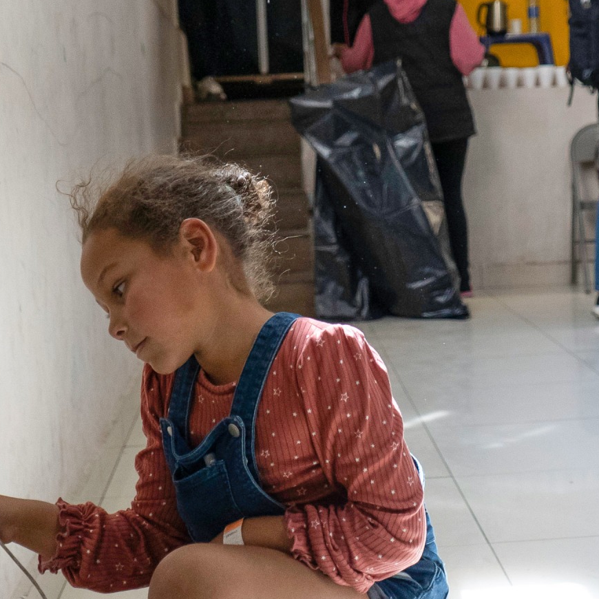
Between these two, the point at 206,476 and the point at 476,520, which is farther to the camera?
the point at 476,520

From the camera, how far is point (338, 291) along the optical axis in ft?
16.9

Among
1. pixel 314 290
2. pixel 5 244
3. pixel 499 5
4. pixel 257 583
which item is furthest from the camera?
pixel 499 5

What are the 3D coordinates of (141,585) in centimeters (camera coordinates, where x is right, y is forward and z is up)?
(-17, 140, -31)

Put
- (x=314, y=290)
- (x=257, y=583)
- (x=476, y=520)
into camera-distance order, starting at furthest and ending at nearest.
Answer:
1. (x=314, y=290)
2. (x=476, y=520)
3. (x=257, y=583)

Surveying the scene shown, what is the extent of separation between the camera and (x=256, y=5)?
23.1 feet

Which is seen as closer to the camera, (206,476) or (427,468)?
(206,476)

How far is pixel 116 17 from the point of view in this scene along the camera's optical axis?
375 cm

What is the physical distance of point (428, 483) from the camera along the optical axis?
109 inches

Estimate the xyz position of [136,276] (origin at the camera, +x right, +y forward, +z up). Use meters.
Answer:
(-0.15, 1.25, 0.02)

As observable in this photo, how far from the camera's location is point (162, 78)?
5532mm

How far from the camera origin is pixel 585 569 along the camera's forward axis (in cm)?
215

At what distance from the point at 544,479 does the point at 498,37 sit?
492cm

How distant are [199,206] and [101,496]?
5.16ft

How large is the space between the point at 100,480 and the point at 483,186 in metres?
3.67

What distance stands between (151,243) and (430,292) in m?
3.94

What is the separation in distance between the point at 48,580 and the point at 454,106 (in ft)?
11.3

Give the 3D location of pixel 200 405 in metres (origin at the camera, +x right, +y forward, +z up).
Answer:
(-0.10, 1.34, -0.11)

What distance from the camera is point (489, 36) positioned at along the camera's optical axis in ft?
24.2

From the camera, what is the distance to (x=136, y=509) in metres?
1.40

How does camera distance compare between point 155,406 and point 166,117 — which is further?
point 166,117

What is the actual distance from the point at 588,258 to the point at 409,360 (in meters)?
2.18

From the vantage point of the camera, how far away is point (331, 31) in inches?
265
